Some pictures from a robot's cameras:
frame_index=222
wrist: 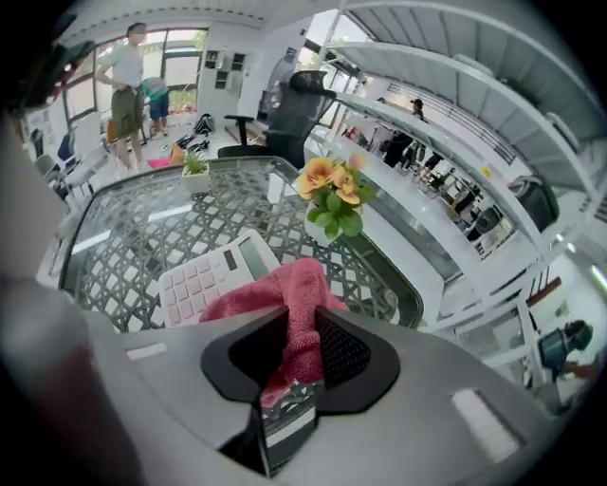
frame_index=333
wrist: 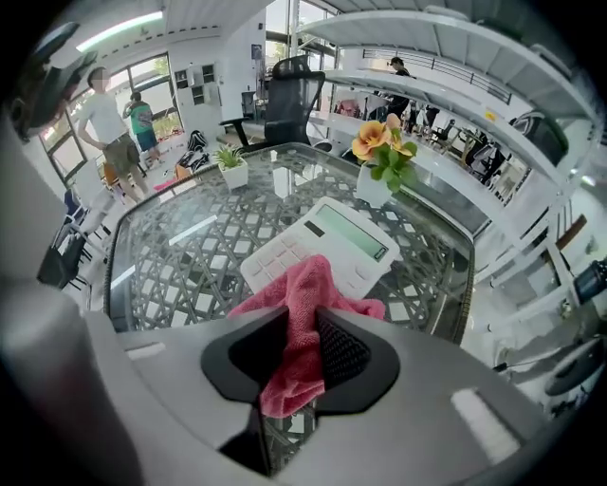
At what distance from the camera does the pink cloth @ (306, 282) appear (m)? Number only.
0.110
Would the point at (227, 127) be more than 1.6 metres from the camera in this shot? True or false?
True.
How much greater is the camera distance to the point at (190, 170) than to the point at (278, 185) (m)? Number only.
0.843
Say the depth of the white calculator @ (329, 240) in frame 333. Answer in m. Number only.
0.165
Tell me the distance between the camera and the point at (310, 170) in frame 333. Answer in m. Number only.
0.357
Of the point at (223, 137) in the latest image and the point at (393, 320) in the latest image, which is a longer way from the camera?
point at (223, 137) in the latest image
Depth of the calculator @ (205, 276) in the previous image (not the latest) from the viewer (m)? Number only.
0.147
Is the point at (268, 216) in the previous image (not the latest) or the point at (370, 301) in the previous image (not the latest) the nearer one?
point at (370, 301) in the previous image (not the latest)
